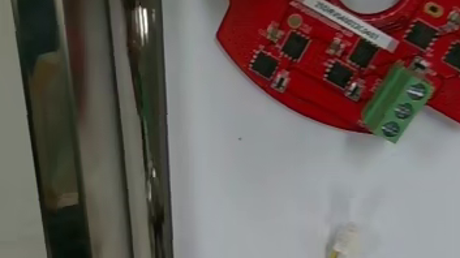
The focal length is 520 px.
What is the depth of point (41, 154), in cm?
12.0
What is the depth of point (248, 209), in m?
0.146
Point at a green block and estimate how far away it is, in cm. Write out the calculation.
Pixel: (402, 95)
Endpoints: (376, 135), (416, 74)
Size in pixels = sqrt((416 - 376)^2 + (135 - 74)^2) = 73 px
Actual size ≈ 1.7 cm
Distance from the camera = focal length * actual size / size in pixels = 520 * 1.7 / 73 = 12.1 cm
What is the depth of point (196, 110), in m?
0.141
